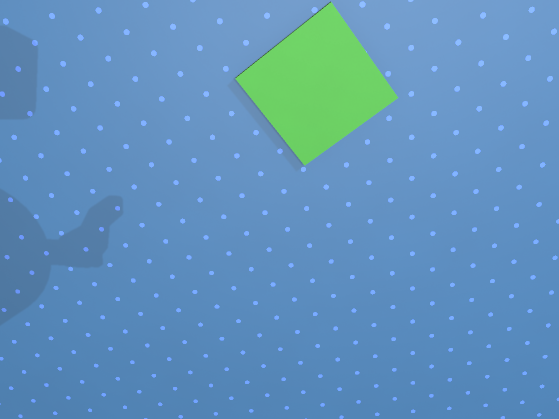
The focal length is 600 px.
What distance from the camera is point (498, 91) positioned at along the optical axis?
0.970ft

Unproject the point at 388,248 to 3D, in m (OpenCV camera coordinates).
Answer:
(0.059, 0.021, 0.328)

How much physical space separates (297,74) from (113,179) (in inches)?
4.26

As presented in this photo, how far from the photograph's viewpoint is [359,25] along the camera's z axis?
280mm

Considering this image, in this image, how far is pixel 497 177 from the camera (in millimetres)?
314

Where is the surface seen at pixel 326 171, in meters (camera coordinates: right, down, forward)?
(0.024, -0.020, 0.309)

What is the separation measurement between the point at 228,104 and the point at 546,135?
15.9 cm

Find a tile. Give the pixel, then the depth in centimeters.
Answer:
(317, 84), 28.8 centimeters

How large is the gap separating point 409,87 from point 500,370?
0.602ft

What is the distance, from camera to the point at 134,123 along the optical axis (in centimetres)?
29.4

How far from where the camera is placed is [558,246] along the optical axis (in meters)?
0.332

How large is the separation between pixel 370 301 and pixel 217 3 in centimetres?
18.0

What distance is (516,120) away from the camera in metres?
0.302

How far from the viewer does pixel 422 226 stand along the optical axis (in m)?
0.323

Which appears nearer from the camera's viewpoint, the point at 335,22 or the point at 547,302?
the point at 335,22

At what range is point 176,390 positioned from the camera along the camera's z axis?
361mm
